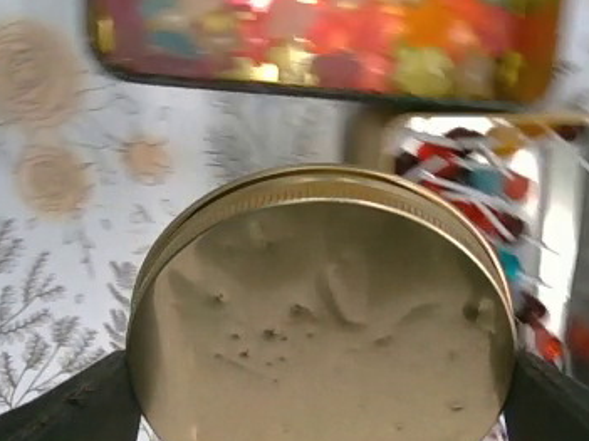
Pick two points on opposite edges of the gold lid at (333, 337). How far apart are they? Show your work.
Physical span ≈ 7.7 cm
Opposite edges: (130, 337), (514, 337)
Span in pixels = 514 - 130 = 384 px
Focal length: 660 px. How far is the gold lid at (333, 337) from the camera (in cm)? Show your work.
Depth = focal length * physical span / span in pixels = 660 * 7.7 / 384 = 13.2 cm
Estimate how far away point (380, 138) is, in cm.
28.9
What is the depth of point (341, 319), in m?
0.130
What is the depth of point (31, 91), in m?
0.259
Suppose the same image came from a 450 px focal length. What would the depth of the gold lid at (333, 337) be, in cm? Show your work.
Depth = focal length * physical span / span in pixels = 450 * 7.7 / 384 = 9.0 cm
